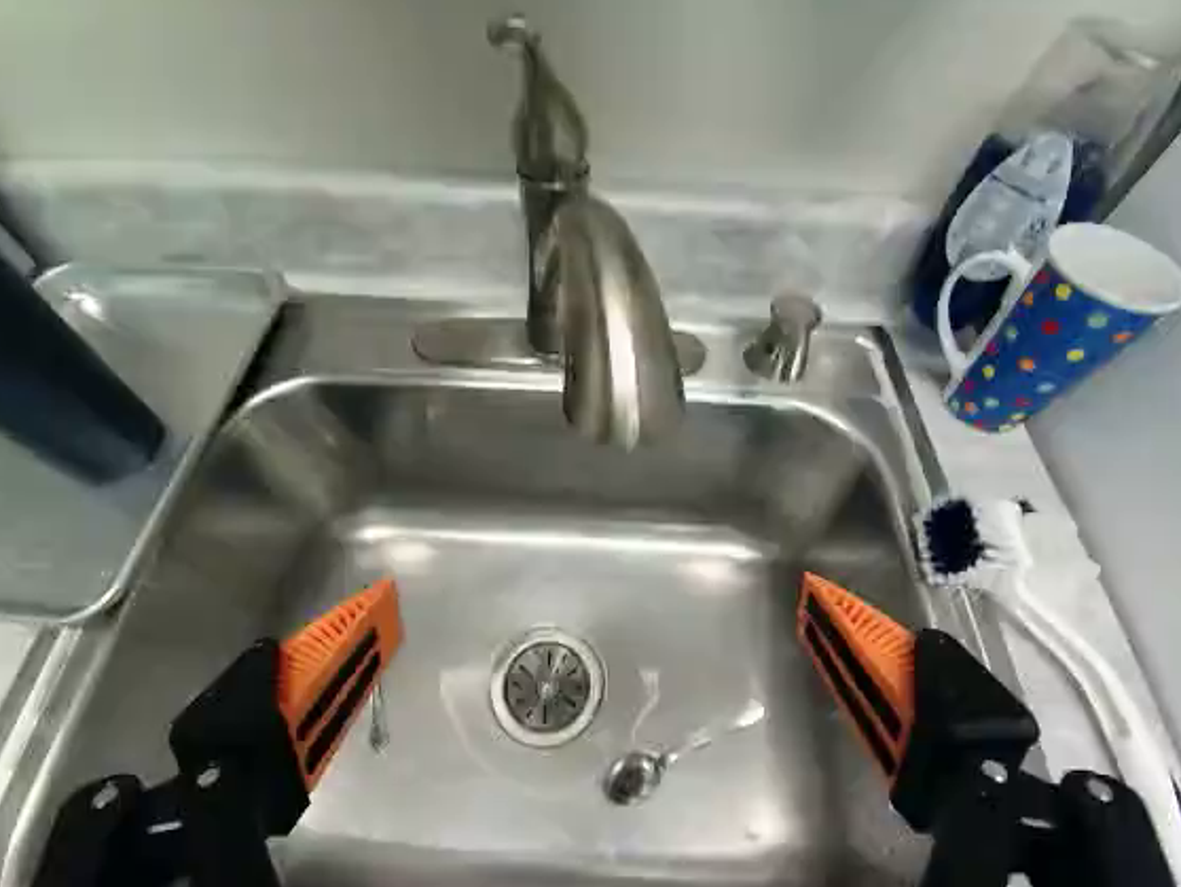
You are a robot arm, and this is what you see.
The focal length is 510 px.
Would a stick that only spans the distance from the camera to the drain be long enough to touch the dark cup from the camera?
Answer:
Yes.
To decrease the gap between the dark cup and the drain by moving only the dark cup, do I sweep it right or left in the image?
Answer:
Right.
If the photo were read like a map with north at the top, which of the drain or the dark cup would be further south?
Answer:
The drain.
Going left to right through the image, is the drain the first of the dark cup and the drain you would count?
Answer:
No.
